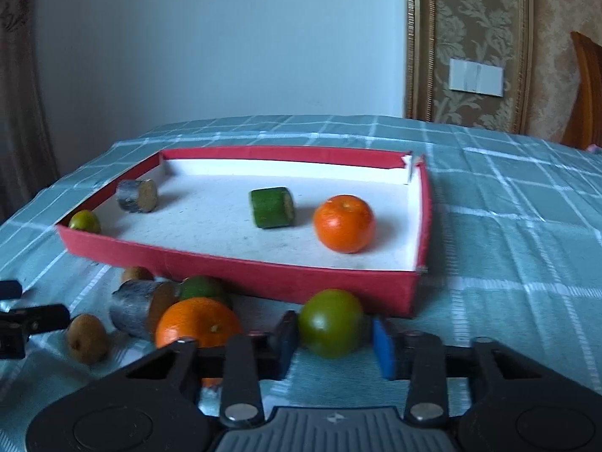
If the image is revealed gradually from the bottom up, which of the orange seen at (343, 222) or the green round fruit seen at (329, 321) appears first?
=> the green round fruit
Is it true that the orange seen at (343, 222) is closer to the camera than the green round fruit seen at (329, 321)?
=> no
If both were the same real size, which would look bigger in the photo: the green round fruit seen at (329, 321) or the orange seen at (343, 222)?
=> the green round fruit
